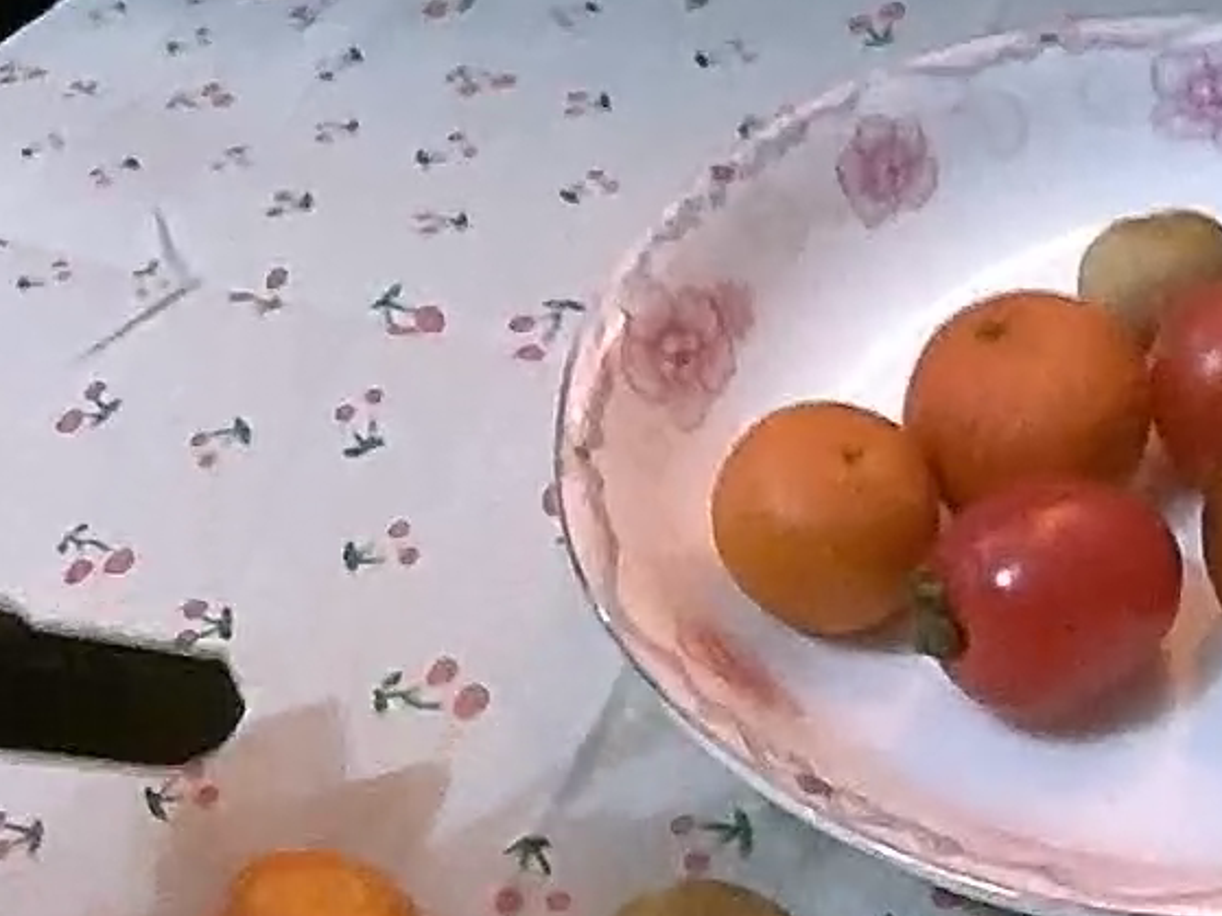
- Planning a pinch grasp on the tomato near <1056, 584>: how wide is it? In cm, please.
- 3.2 centimetres
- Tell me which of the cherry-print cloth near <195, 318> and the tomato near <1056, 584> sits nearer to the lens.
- The tomato
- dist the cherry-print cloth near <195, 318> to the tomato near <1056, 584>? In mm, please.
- 200 millimetres
